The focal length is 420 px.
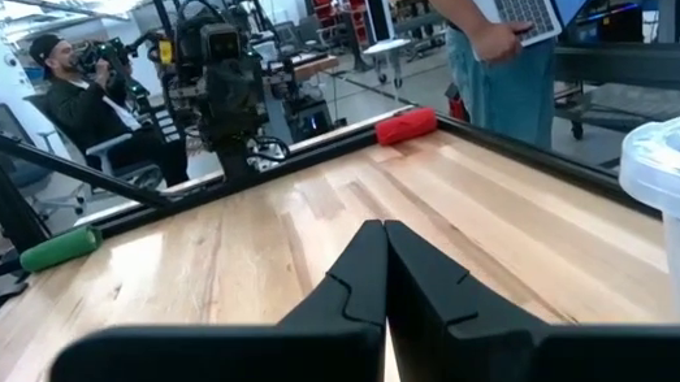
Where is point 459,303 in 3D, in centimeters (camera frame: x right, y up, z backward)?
(1.8, -1.7, -6.6)

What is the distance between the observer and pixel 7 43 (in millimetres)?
3493

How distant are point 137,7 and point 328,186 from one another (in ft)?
14.377

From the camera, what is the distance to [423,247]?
8.8 cm

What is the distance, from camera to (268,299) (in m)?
0.433

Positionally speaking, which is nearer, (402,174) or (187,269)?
(187,269)

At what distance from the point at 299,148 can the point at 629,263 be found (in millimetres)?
597

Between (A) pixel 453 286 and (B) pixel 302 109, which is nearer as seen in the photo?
(A) pixel 453 286

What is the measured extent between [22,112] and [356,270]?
159.17 inches

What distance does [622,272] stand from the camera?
0.329 meters

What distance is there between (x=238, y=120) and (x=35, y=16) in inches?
171.72

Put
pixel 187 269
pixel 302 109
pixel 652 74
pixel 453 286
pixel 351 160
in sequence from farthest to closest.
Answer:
pixel 302 109
pixel 652 74
pixel 351 160
pixel 187 269
pixel 453 286

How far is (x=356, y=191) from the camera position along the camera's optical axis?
1.978 feet

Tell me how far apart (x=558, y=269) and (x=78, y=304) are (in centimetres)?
55.2

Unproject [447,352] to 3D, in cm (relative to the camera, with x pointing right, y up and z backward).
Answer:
(1.6, -2.4, -6.3)

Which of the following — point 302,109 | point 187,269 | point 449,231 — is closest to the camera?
point 449,231

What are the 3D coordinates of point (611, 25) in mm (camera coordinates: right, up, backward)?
(1786, 1088, -2694)

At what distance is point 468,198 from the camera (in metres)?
0.497

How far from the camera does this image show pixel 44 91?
2.177m

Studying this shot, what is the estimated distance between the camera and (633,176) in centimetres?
17.5

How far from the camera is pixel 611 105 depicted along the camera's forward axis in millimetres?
1462

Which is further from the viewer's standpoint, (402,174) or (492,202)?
(402,174)

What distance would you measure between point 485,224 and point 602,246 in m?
0.109
